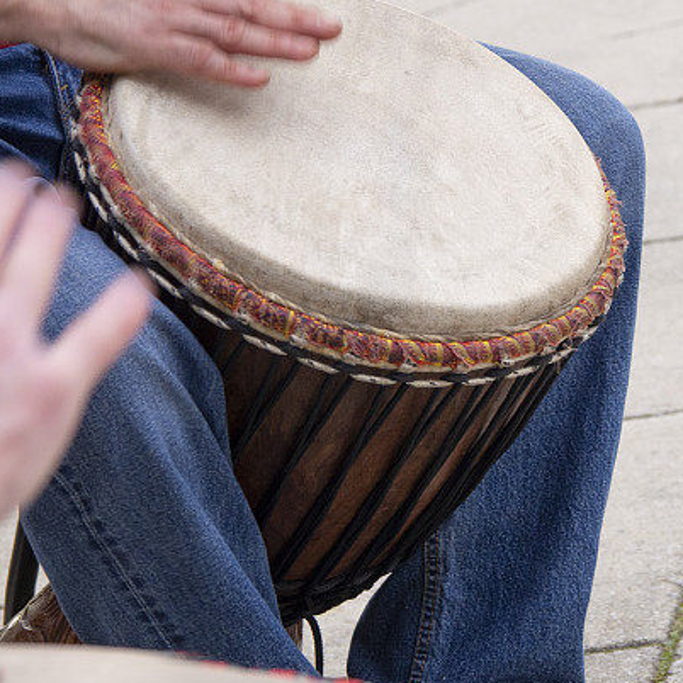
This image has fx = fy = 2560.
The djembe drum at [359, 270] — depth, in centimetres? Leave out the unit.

154.0

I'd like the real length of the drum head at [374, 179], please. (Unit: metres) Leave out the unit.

0.323

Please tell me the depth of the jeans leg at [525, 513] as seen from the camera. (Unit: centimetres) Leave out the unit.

182.4

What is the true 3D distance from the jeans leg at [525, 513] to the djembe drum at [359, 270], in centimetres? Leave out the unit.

33.8

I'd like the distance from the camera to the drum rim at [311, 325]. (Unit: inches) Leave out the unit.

60.0

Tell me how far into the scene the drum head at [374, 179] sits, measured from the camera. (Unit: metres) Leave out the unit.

1.601

